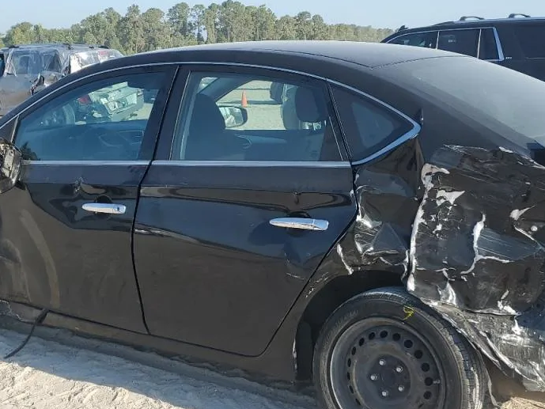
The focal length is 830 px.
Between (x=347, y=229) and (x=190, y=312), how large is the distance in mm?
993

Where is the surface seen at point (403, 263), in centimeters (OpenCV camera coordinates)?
(55, 25, 349)

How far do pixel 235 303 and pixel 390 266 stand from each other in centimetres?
82

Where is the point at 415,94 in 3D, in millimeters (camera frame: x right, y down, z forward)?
(631, -484, 3672)

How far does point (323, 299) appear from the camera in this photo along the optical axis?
3750mm

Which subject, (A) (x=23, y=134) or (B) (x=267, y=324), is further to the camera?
(A) (x=23, y=134)

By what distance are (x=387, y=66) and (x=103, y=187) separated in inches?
62.9

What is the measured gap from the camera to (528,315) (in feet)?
11.0

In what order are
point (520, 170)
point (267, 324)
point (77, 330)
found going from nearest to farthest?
point (520, 170), point (267, 324), point (77, 330)

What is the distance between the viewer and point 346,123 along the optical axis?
12.3ft

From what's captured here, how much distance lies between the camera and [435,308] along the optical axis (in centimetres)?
342

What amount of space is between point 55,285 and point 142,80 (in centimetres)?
122

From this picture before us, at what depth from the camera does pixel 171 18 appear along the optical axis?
6663 cm

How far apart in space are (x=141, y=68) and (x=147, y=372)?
5.51 ft

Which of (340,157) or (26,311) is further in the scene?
(26,311)

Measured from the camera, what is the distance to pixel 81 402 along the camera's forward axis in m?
4.32

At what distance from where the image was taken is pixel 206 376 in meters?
4.60

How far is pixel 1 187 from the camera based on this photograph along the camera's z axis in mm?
4819

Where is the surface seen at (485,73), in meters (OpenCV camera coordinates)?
(1.10, -0.68, 4.29)

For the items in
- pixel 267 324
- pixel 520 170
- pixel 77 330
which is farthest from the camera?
pixel 77 330

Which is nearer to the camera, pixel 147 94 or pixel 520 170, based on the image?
pixel 520 170

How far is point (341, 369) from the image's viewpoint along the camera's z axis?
3.72 meters

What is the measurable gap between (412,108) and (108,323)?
2002 millimetres
